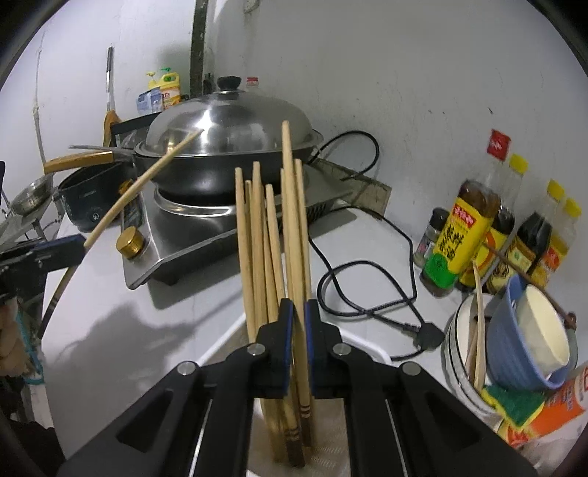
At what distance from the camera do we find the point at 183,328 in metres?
0.24

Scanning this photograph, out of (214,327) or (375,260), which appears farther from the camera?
(375,260)

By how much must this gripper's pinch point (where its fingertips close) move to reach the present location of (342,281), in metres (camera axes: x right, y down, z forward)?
(0.065, 0.017, 0.196)

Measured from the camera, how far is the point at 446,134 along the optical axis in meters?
0.30

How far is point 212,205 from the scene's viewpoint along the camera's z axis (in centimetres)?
29.1

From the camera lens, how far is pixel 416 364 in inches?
2.56

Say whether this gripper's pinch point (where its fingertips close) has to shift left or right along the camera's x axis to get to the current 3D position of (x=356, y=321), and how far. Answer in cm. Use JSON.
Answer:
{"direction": "right", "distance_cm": 7.4}

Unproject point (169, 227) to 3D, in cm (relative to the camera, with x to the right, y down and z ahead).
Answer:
(-17.2, -2.5, 26.8)

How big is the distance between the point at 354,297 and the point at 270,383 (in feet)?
0.84

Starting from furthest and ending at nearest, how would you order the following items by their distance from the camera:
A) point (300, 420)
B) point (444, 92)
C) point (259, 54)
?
point (259, 54) → point (444, 92) → point (300, 420)

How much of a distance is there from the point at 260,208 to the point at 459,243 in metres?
0.27

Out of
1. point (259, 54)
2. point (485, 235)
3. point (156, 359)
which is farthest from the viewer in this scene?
point (259, 54)

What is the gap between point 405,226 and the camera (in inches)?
17.50

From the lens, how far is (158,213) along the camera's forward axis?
294 mm

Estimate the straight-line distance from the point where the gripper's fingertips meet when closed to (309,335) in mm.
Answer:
38

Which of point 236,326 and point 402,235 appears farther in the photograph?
point 402,235

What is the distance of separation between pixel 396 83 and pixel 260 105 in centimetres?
27.2

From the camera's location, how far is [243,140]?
0.831 feet

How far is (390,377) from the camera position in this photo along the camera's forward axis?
65mm

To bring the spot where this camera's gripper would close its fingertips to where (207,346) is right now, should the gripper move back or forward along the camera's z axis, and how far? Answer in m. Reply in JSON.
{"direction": "forward", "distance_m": 0.098}

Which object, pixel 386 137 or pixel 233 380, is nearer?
pixel 233 380

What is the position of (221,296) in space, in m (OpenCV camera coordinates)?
(-0.102, 0.069, 0.287)

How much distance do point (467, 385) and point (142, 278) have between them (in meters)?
0.37

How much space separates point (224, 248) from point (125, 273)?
0.474ft

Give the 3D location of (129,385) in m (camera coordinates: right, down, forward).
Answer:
(-0.192, 0.160, 0.164)

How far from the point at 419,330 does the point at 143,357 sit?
0.33m

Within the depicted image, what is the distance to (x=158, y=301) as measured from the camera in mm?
265
